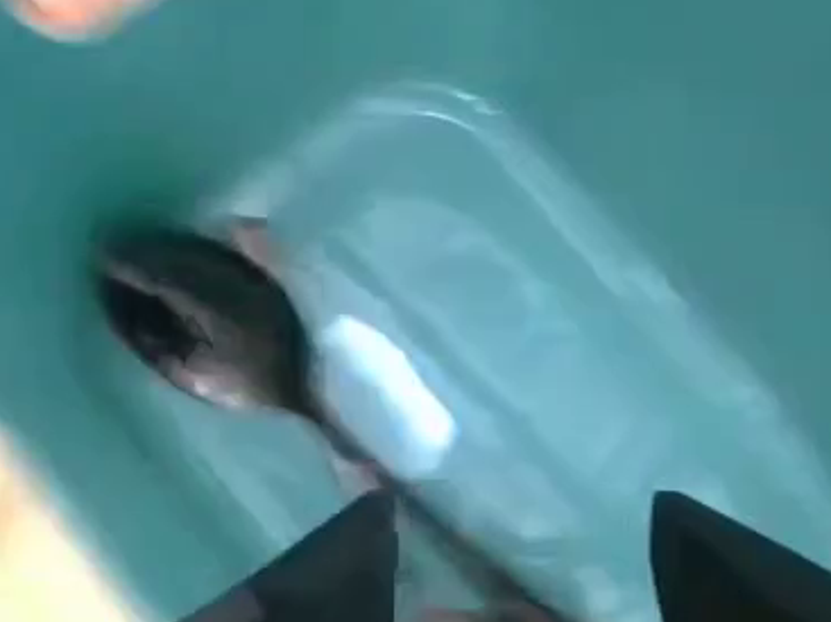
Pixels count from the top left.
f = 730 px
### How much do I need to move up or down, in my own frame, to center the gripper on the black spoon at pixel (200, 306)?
Up by 1.0 cm.

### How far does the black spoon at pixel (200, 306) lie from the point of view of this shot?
19.7 cm.

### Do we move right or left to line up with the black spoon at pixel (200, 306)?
Left.

